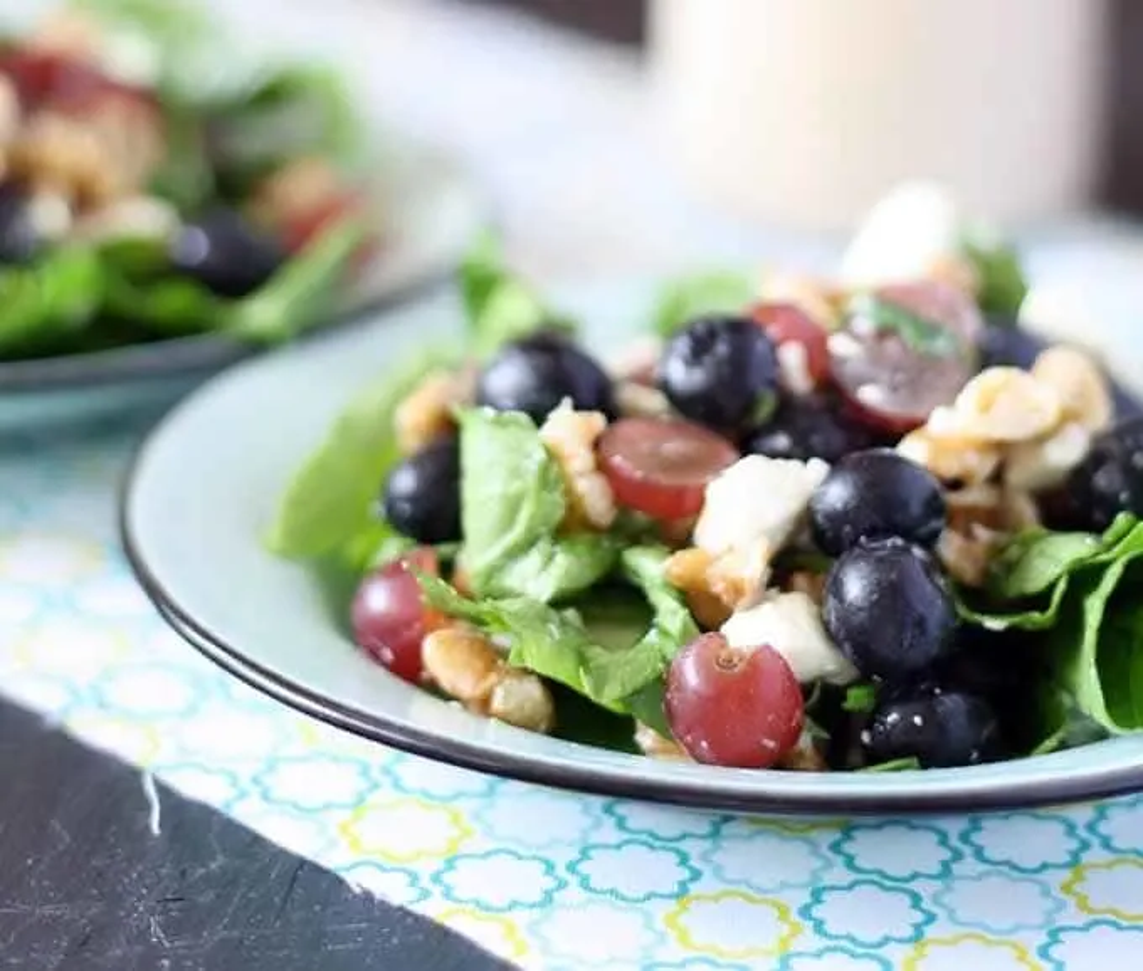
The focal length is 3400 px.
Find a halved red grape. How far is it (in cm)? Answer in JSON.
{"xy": [905, 353], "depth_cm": 44.7}
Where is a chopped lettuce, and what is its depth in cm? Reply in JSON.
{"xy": [579, 644], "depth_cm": 42.0}
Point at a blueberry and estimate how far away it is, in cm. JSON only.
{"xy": [890, 608], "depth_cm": 40.4}
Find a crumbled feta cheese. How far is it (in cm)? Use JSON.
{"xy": [792, 637], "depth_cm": 40.9}
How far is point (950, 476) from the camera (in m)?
0.43
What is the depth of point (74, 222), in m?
0.57
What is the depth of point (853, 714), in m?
0.41
